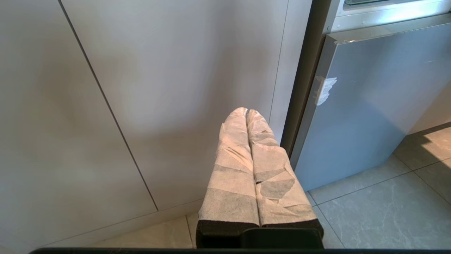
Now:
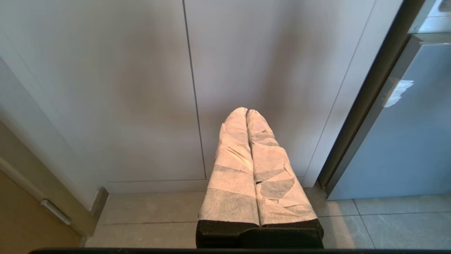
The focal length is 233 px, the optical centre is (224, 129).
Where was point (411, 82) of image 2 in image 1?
[335, 78]
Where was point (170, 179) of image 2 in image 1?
[116, 222]
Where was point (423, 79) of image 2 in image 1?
[345, 75]
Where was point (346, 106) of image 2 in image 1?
[283, 108]
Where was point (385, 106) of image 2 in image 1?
[317, 104]
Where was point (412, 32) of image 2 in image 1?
[326, 32]
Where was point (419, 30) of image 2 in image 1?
[331, 29]
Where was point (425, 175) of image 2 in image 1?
[362, 154]
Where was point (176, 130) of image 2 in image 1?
[108, 171]
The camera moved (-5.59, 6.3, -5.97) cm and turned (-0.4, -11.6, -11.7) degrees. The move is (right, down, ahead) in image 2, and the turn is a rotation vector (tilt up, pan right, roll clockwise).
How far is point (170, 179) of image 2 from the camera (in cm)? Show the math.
Match in image 1: (116, 222)
Lens distortion: small
Without the rotation = (116, 222) rotated by (0.4, 11.6, 11.7) degrees = (154, 196)
Parallax in y = 196 - 179 = 17 px
Pixels from centre = 196 - 129 = 67 px
Depth = (focal length * move down - pixels from centre * move ahead) / parallax = (233 * 6.3 - 67 * (-5.97)) / 17 = (1467.9 - (-399.99)) / 17 = 1867.89 / 17 = 109.9 cm
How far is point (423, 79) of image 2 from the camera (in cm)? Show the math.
Match in image 1: (345, 75)
Lens distortion: small
Without the rotation = (345, 75) rotated by (0.4, 11.6, 11.7) degrees = (424, 100)
Parallax in y = 100 - 79 = 21 px
Pixels from centre = 100 - 129 = -29 px
Depth = (focal length * move down - pixels from centre * move ahead) / parallax = (233 * 6.3 - (-29) * (-5.97)) / 21 = (1467.9 - 173.13) / 21 = 1294.77 / 21 = 61.7 cm
